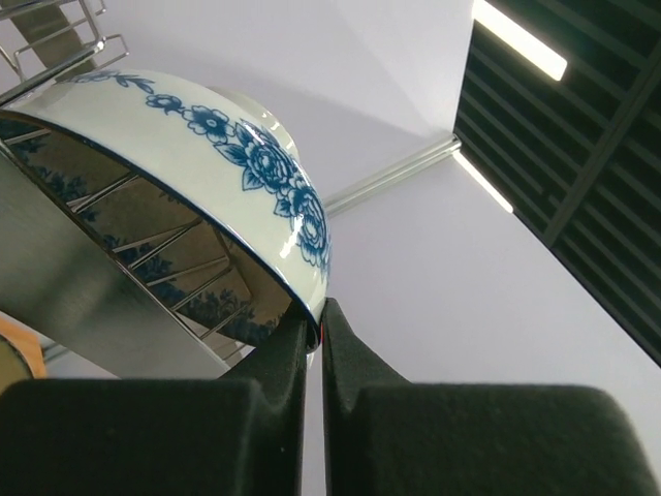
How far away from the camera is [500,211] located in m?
0.941

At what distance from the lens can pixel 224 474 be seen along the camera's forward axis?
0.099 feet

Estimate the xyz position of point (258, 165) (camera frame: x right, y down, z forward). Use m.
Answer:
(-0.019, -0.022, 0.120)

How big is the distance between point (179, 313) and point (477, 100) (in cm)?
268.4

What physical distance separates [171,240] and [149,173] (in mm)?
86

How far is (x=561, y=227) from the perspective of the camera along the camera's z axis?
249.2 centimetres

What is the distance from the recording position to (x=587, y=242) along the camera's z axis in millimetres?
2364

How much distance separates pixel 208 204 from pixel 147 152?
18 mm

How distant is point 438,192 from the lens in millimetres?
976

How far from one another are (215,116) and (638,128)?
2154 millimetres

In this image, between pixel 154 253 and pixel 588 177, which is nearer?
pixel 154 253

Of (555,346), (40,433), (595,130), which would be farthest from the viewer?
(595,130)

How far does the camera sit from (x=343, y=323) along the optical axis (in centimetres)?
11.8

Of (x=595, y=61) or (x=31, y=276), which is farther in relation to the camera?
(x=595, y=61)

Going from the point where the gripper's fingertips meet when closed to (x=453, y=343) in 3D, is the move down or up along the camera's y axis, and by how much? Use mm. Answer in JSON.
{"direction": "down", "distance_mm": 151}

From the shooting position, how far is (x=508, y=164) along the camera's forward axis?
2.615 m

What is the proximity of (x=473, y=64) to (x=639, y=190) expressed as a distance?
1057 mm

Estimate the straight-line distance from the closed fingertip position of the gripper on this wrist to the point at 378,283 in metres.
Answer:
0.734

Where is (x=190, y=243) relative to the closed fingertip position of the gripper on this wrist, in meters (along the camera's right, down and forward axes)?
(-0.053, -0.022, 0.035)

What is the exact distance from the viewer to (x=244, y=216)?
0.360 ft

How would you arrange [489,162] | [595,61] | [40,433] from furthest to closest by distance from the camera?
[489,162], [595,61], [40,433]

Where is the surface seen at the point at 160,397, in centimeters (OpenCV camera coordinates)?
(-1.3, 1.1, 3.3)

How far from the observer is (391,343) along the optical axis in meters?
0.812

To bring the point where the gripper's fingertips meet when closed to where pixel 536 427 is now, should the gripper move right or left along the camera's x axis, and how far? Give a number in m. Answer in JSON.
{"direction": "right", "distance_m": 0.020}

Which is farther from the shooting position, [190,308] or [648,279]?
[648,279]

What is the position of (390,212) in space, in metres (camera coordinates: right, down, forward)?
(0.127, -0.076, 0.957)

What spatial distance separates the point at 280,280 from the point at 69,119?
0.062 m
